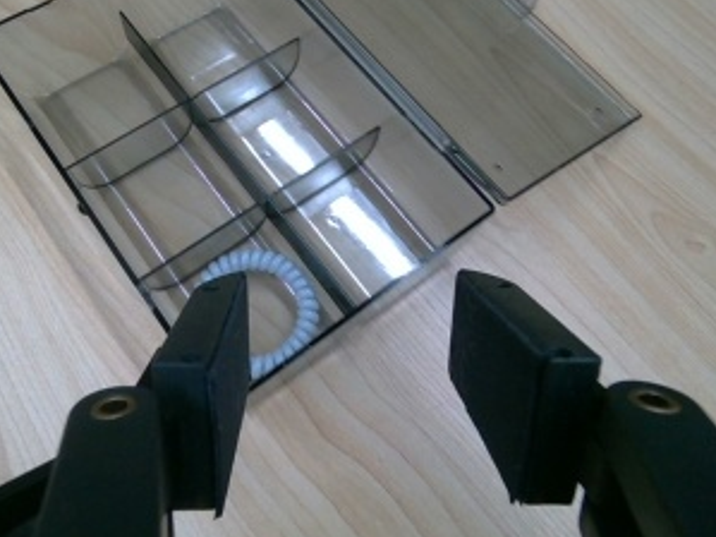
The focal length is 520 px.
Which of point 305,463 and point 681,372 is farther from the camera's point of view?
point 681,372

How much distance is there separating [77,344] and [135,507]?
18.1 cm

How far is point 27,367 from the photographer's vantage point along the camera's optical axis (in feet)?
0.650

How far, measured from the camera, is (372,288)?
23.1cm

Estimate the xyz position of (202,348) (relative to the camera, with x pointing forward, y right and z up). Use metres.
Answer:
(0.073, -0.023, -0.012)

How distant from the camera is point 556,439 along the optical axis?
0.076m

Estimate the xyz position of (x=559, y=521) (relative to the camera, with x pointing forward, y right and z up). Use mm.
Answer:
(210, 78, -99)

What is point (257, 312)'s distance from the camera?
0.720 ft

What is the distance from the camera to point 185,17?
0.875 ft

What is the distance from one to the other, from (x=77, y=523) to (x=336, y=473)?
0.167 metres

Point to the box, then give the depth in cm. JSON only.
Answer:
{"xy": [195, 142], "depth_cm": 24.2}

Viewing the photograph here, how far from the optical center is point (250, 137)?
24.7cm

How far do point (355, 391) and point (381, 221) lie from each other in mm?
78

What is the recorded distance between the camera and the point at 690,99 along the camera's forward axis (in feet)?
0.955

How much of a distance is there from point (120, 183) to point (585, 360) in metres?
0.216

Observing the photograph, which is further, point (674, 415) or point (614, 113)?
point (614, 113)

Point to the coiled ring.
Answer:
[286,303]

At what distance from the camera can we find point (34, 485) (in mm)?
60

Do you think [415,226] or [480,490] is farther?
[415,226]
